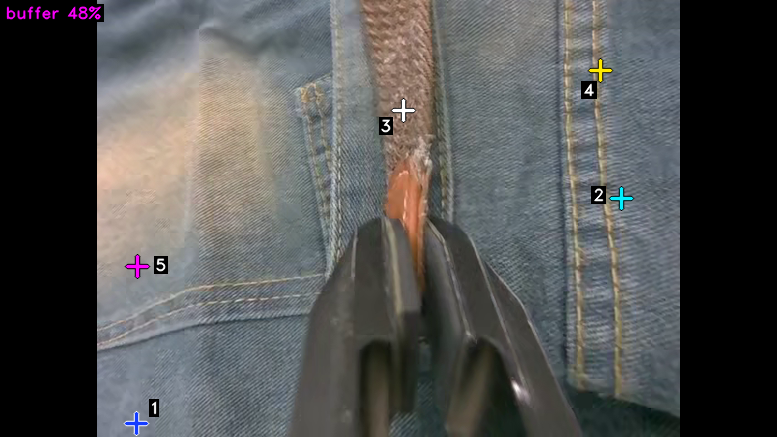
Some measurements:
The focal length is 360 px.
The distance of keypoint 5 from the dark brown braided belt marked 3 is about 131 mm.
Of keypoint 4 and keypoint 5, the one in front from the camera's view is keypoint 4.
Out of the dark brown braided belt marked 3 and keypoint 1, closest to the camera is the dark brown braided belt marked 3.
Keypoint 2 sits 87 mm from the camera.
